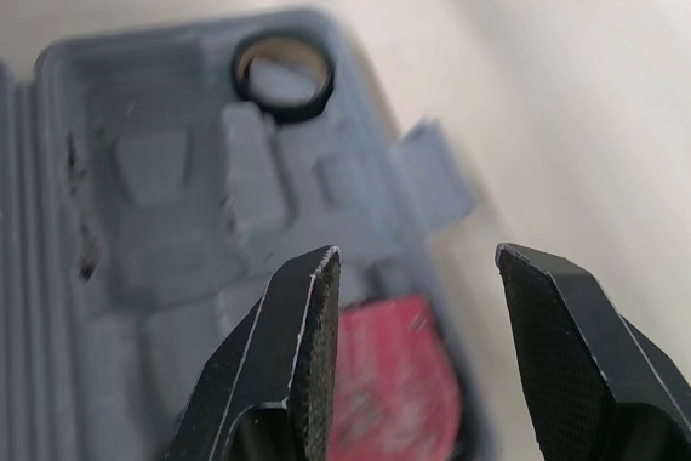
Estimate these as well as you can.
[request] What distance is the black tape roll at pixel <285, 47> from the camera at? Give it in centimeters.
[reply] Close to 20 cm.
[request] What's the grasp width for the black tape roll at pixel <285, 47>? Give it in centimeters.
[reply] It measures about 4 cm.
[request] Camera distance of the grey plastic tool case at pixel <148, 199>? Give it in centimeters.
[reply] Approximately 17 cm.
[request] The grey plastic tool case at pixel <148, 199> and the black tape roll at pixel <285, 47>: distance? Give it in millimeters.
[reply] I'd say 85 mm.
